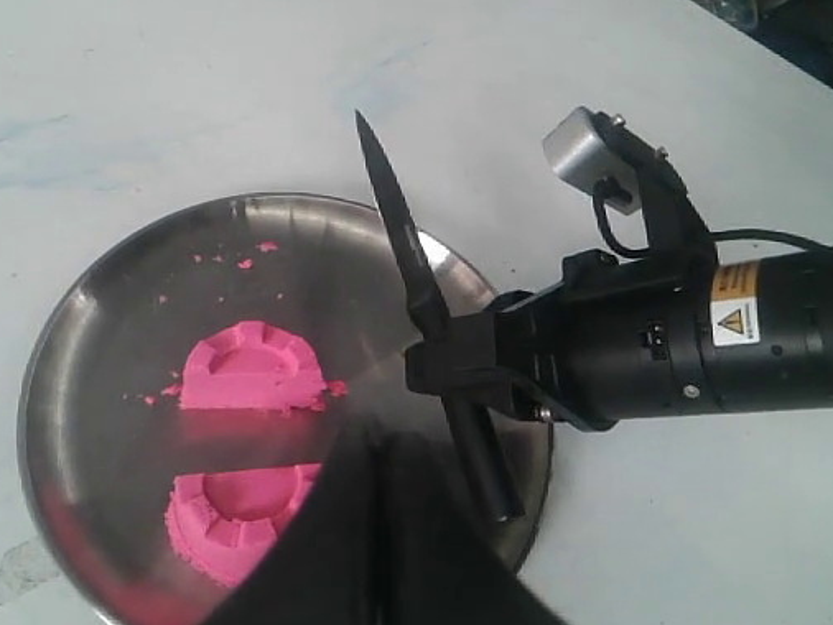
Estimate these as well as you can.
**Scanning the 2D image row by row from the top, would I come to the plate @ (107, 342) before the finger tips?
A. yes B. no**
A.

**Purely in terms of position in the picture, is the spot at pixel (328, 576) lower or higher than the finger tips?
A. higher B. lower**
B.

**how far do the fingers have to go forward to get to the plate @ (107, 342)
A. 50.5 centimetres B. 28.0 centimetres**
B.

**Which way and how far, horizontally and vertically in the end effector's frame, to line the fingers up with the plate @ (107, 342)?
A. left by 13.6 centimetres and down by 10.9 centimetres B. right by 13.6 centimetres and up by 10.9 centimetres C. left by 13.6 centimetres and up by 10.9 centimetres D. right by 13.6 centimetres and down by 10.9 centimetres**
A.

